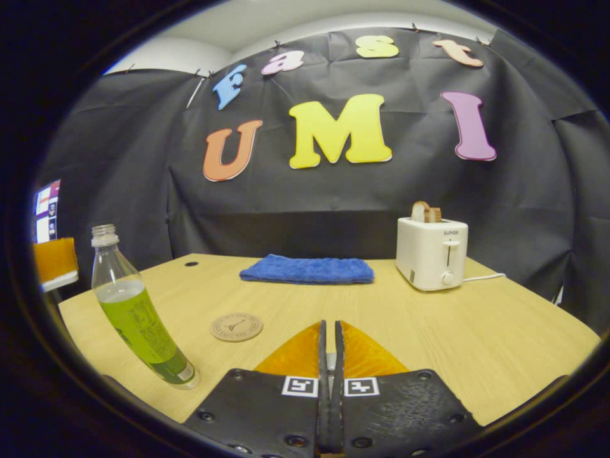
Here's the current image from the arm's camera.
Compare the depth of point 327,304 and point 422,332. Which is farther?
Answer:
point 327,304
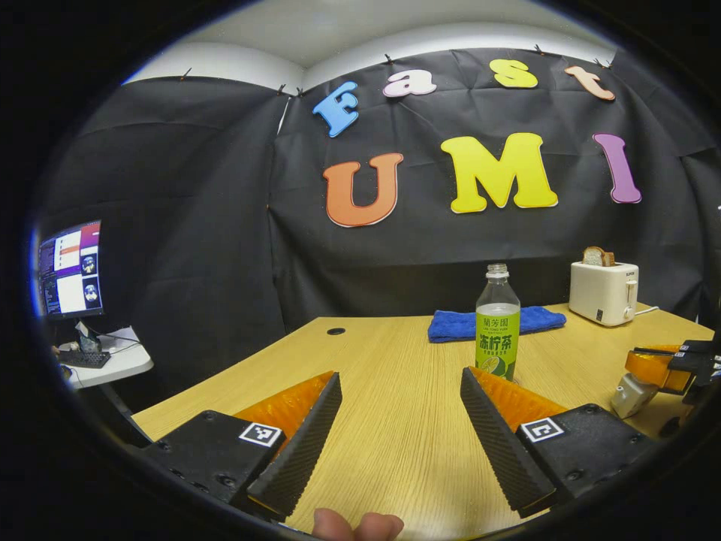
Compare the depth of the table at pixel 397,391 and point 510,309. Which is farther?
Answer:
table at pixel 397,391
